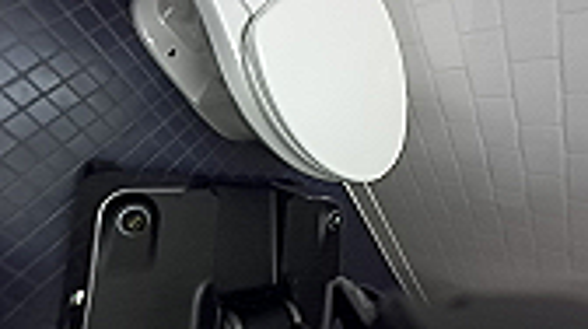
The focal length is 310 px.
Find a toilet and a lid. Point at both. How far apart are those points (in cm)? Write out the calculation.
Toilet: pixel (285, 68), depth ≈ 49.5 cm
Lid: pixel (323, 57), depth ≈ 54.6 cm
Offset across the image ≈ 7.5 cm
Depth offset = 54.6 - 49.5 = 5.1 cm
Total distance = sqrt(offset across the image^2 + depth offset^2) = sqrt(7.5^2 + 5.1^2) = 9.1 cm
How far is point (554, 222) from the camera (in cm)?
83.2
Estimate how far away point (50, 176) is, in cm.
70.9
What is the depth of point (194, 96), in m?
0.860
